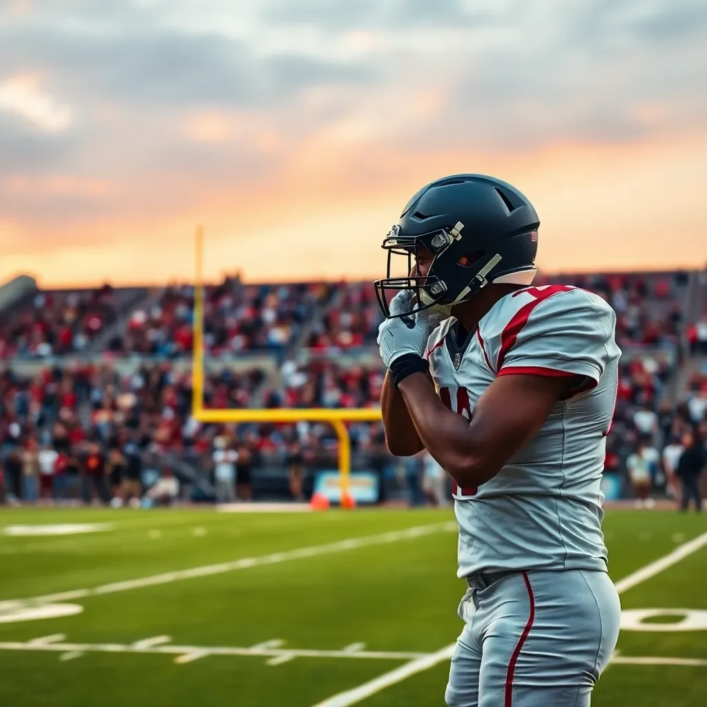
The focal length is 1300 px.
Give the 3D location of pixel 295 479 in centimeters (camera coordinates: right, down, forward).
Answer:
(-110, 241, 2491)

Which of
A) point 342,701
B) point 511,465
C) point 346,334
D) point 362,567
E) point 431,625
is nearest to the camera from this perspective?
point 511,465

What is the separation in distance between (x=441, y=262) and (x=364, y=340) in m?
28.2

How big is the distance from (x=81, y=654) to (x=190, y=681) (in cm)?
106

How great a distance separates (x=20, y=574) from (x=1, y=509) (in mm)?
13689

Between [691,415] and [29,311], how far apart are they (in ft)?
65.4

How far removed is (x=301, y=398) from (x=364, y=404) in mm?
1531

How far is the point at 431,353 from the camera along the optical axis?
2855mm

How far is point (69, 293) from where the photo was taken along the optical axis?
38.3m

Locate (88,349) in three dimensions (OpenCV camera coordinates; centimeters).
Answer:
(-686, -10, 3369)

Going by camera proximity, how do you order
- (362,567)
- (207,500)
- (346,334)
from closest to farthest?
(362,567) < (207,500) < (346,334)

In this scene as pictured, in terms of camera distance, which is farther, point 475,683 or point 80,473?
point 80,473

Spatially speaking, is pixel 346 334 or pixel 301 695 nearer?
pixel 301 695

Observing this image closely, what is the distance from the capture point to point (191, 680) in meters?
6.34

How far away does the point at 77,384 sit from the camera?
101ft

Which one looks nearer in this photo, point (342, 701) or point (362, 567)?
point (342, 701)

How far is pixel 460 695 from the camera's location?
2.75 meters

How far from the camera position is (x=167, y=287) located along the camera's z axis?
36469 mm

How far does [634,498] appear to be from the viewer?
78.0ft

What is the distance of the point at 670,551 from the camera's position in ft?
43.8

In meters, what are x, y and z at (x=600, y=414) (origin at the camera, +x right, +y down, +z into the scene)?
(0.51, 0.13, 2.66)

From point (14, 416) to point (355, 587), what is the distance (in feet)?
69.6

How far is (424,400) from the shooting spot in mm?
2605
